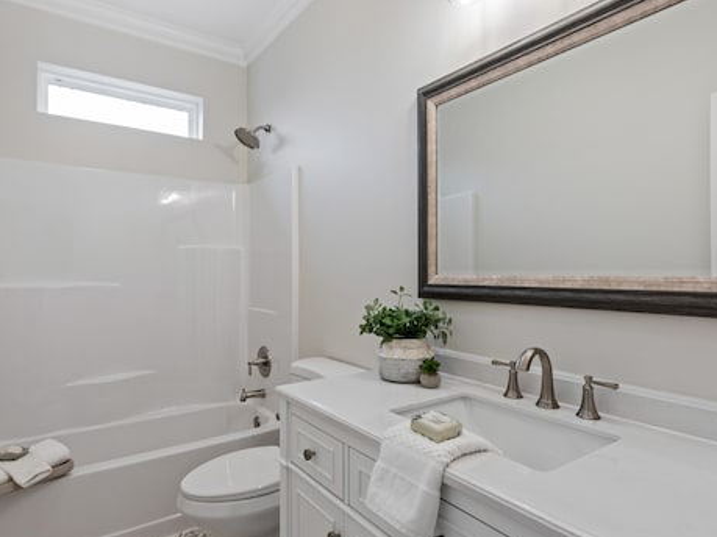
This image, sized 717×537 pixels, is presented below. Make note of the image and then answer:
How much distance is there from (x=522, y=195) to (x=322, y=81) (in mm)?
1283

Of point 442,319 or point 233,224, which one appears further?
point 233,224

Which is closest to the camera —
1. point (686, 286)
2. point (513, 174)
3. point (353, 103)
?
point (686, 286)

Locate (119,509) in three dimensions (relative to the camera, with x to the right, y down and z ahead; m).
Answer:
(-1.10, 1.11, 1.95)

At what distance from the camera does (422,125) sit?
153 cm

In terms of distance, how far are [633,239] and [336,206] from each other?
1261mm

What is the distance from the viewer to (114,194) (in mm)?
2485

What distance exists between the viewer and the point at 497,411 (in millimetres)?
1182

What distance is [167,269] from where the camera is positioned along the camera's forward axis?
2641 mm

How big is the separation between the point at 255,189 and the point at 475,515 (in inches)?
94.5

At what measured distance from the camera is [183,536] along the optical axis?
2052 mm

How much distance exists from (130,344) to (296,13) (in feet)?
6.76

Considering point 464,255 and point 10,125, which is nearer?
point 464,255

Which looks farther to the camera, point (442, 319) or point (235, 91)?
point (235, 91)

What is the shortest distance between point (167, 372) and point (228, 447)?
0.69 metres

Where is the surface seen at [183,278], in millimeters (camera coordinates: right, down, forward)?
(-1089, 65, 2688)

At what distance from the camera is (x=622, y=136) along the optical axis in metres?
1.06

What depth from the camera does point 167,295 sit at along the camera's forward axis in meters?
2.64

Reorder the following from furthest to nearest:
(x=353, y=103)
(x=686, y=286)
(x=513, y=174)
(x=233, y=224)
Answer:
(x=233, y=224)
(x=353, y=103)
(x=513, y=174)
(x=686, y=286)

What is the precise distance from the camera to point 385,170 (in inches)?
68.8

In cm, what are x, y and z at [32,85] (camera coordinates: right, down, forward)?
(-173, -97, 230)

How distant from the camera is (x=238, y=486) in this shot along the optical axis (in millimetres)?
1619

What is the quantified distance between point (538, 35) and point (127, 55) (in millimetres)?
2369
